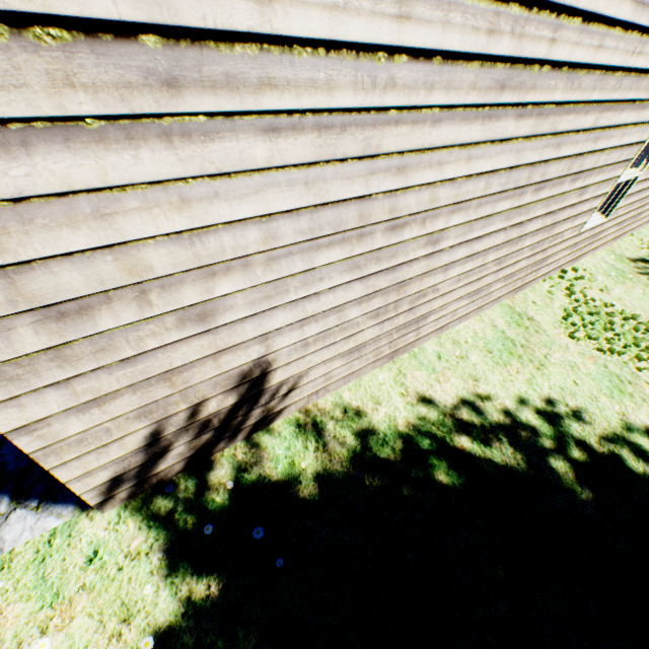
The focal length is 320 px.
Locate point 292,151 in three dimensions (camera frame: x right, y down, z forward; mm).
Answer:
(-156, -844, 1585)

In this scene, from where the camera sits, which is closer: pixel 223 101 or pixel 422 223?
pixel 223 101

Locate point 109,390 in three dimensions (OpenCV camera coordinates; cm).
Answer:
(-125, 38, 188)

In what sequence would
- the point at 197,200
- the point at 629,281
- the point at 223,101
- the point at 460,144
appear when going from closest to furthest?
1. the point at 223,101
2. the point at 197,200
3. the point at 460,144
4. the point at 629,281

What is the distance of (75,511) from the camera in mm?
2650

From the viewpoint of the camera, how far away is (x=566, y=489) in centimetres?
325

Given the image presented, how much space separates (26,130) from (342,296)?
6.44ft

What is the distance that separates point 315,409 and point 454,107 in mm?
2896

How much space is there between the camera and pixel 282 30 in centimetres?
125

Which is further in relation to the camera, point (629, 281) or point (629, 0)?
point (629, 281)

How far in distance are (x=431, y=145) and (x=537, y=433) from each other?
10.9 feet

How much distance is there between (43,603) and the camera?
2.25 metres

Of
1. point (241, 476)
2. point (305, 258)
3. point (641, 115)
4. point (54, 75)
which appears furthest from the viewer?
point (641, 115)

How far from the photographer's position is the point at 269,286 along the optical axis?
2.08 metres

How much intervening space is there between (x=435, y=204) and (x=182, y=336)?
2.08 meters

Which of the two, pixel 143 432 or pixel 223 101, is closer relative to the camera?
pixel 223 101

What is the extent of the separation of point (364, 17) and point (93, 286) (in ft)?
5.44

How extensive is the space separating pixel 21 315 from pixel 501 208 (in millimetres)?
3716

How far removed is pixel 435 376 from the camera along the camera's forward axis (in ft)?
13.4

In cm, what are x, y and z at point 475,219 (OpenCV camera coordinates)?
(142, -99, 305)

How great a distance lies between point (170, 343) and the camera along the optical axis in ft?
6.29

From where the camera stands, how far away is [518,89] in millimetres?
2236

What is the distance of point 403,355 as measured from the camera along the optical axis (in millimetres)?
4270
